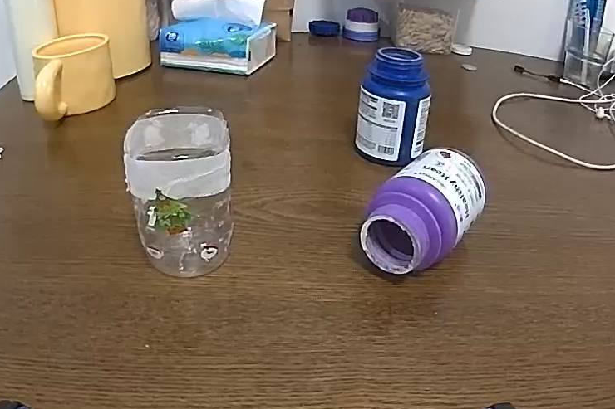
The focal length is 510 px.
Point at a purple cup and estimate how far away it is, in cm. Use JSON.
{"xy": [424, 213], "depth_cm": 31.4}
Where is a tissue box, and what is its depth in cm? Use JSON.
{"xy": [218, 44], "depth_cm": 62.8}
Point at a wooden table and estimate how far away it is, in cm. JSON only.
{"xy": [341, 377], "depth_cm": 29.0}
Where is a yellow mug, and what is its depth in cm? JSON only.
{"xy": [73, 74], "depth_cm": 53.7}
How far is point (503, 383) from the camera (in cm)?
27.7
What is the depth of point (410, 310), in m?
0.33
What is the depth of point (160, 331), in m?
0.32
